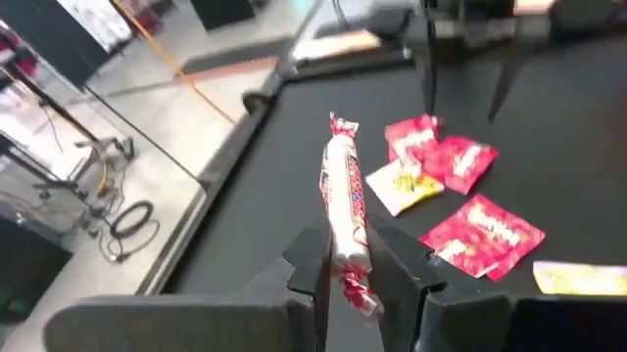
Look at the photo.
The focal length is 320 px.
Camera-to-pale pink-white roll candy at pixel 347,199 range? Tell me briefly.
Around 0.11 m.
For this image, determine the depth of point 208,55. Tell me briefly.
That's 3.59 m.
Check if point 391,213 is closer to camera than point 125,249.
yes
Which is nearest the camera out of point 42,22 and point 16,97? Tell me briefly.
Looks like point 16,97.
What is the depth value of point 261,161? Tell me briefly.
About 0.59 m.
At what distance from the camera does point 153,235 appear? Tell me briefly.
I'd say 1.92 m.
